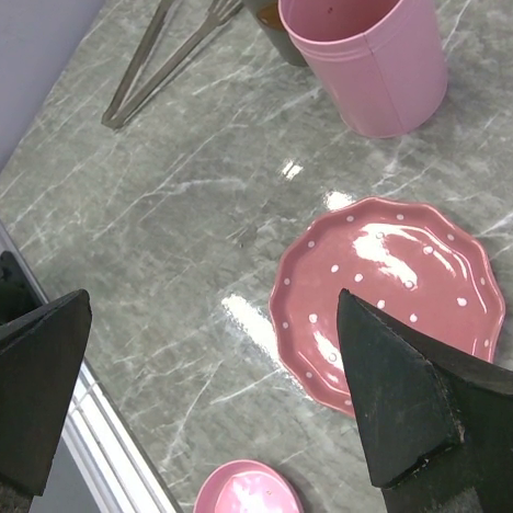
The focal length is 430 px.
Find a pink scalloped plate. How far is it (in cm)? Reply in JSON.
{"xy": [397, 254], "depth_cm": 38.7}
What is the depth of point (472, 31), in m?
0.403
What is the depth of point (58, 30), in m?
0.744
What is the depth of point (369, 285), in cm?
39.4
